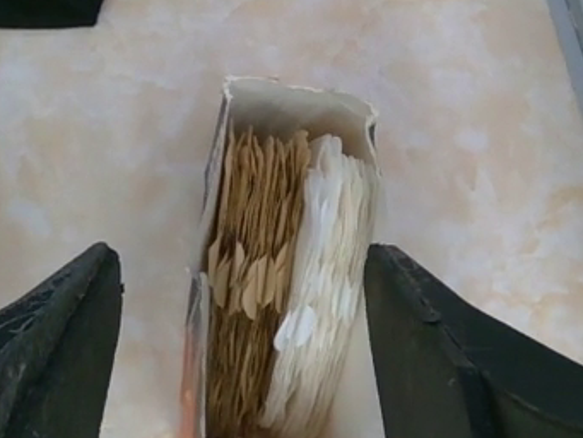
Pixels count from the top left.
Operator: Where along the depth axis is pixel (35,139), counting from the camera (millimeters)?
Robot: 359mm
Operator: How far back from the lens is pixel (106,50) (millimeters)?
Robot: 371mm
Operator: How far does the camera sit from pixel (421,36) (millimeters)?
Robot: 399mm
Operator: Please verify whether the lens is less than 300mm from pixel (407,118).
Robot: No
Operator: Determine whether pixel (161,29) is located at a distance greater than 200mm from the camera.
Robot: Yes
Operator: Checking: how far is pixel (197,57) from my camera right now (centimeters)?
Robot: 37.8cm
